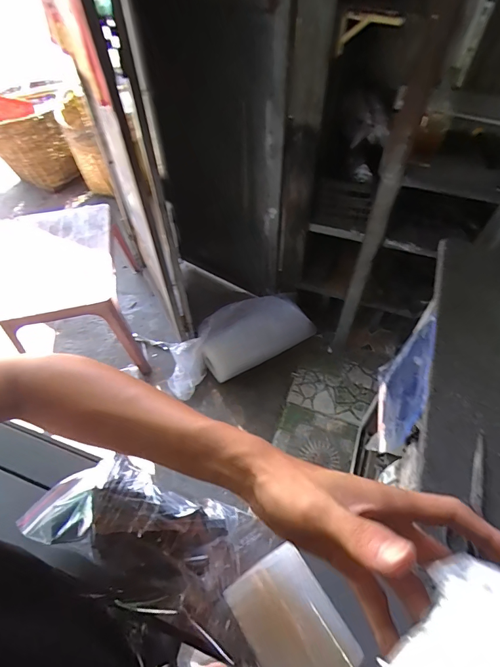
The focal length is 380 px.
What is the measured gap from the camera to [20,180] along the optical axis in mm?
1949

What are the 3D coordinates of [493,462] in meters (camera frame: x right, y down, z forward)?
(0.336, 0.178, 0.529)

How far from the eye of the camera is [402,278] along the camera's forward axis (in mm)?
1770

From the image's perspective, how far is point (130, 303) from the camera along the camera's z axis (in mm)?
1996

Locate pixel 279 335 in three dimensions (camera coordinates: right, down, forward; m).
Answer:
(0.134, 0.008, 1.765)

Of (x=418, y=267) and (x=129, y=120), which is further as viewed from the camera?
(x=129, y=120)

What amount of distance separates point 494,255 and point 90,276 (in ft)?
4.538

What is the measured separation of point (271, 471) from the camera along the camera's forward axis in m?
0.255

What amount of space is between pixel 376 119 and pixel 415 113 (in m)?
0.622

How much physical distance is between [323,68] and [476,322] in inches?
37.75

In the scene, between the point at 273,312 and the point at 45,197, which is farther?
the point at 45,197

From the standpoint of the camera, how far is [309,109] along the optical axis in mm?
1263

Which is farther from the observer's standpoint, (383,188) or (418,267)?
(418,267)

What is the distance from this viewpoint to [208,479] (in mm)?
297

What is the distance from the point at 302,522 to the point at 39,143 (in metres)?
2.124

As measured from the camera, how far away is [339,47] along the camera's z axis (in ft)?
3.704

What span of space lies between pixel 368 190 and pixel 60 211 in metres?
1.242

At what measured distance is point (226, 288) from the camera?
218.3 centimetres

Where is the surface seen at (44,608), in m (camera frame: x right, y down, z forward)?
(-0.159, 0.213, 0.297)

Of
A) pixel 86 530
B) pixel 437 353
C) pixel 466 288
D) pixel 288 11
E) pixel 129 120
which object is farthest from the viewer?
pixel 129 120

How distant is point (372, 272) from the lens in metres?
1.832

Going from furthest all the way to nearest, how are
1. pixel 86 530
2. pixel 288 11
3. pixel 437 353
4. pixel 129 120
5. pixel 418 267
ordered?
pixel 129 120
pixel 418 267
pixel 288 11
pixel 437 353
pixel 86 530

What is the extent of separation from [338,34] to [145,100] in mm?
814
